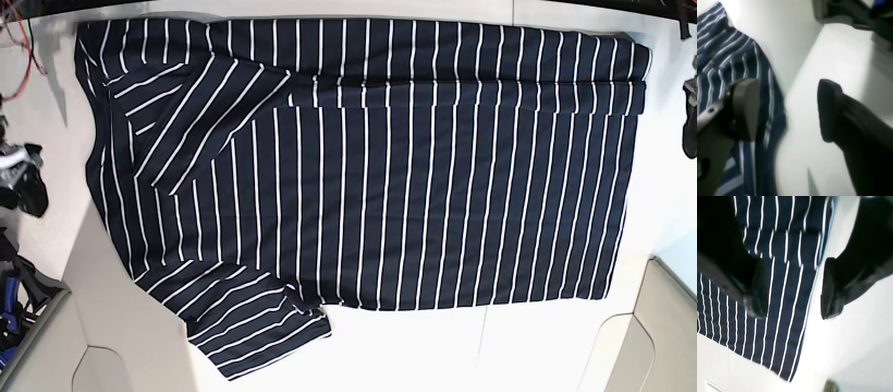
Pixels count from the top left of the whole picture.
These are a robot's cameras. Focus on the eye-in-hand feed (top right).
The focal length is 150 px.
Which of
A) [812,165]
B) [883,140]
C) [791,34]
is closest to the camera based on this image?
[883,140]

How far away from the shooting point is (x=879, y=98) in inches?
8.04

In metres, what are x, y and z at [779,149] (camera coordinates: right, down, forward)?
(-0.024, 0.075, 0.217)

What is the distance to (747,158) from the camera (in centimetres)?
21.6

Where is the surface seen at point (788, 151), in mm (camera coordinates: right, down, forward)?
(-10, 77, 214)

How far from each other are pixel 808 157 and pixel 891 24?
0.210 metres

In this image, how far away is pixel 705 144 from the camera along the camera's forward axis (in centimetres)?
6.6

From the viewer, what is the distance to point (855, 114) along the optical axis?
0.073m

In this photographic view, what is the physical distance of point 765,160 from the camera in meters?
0.214

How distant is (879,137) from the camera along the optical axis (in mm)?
60

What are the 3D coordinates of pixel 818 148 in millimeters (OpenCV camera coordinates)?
(32, 69, 206)

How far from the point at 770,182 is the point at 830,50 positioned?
0.713 feet

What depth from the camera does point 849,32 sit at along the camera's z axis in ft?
0.817

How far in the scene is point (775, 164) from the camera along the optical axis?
211 millimetres

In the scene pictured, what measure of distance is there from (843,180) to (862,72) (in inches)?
5.81

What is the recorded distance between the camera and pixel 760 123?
0.231 metres

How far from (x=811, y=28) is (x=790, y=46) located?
51mm

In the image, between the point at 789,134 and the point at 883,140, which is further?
the point at 789,134

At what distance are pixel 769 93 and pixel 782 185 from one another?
0.136m

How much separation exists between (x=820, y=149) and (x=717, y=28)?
0.327 metres

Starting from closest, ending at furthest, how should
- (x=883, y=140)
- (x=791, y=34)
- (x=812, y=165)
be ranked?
(x=883, y=140), (x=812, y=165), (x=791, y=34)

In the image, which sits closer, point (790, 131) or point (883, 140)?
point (883, 140)
